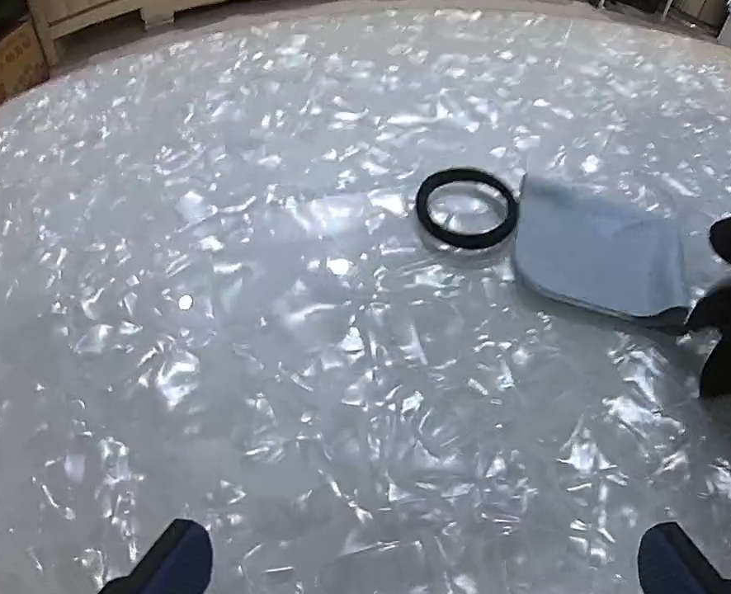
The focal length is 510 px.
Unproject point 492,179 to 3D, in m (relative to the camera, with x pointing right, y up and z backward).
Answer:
(0.056, 0.055, -0.222)

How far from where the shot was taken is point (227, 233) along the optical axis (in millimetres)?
213

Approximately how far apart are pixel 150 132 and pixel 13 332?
0.131 meters

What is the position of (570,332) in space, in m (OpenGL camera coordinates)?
(0.080, -0.013, -0.186)

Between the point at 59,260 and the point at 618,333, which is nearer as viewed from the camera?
the point at 618,333

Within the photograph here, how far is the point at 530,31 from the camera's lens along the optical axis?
330mm

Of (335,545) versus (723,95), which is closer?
(335,545)

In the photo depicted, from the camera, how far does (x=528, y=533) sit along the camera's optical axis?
0.144 m

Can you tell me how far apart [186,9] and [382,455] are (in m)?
1.503

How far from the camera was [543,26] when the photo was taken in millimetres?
337

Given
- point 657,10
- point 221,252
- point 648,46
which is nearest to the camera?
point 221,252

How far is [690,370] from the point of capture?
177 millimetres

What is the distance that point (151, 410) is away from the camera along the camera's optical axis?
16.9 centimetres

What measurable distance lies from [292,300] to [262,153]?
9.0cm

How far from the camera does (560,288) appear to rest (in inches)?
7.50

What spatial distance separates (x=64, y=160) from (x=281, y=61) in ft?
0.470

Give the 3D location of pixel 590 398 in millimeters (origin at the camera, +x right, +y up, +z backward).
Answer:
(83, -36, -171)

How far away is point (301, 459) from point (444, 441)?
48mm

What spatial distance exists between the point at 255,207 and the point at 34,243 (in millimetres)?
119

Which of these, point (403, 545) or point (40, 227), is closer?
point (403, 545)

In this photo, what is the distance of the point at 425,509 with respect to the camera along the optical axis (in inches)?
5.90

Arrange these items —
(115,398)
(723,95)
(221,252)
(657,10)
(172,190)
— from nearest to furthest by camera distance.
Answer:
(115,398) → (221,252) → (172,190) → (723,95) → (657,10)

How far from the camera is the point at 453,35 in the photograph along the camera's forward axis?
317 mm
